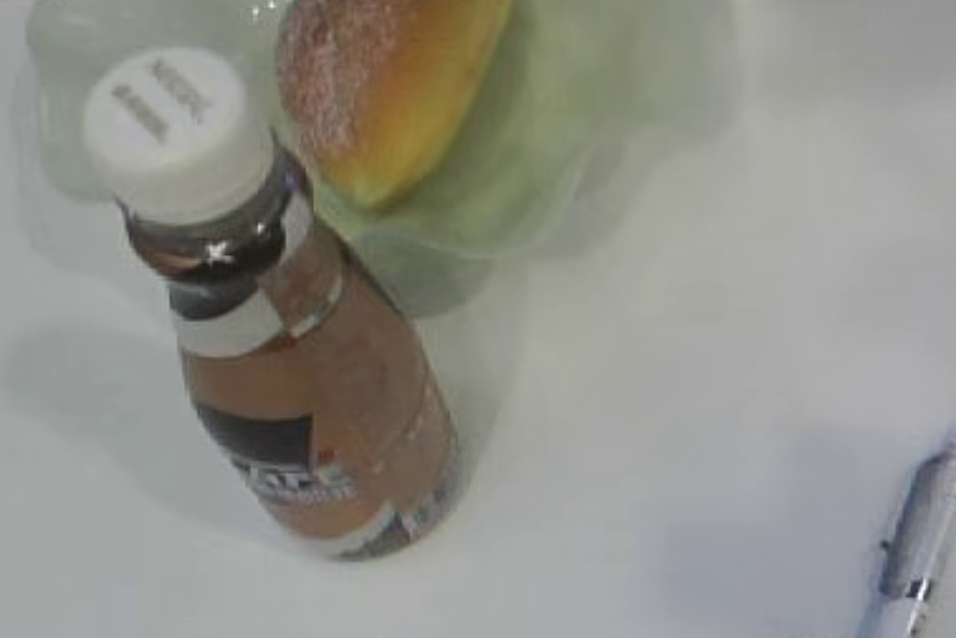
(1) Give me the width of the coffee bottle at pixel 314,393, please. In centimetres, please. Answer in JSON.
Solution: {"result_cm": 4.6}
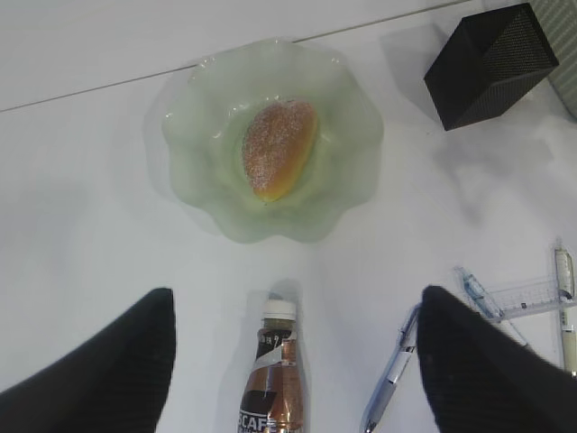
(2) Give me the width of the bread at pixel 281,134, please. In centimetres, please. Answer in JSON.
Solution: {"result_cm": 6.7}
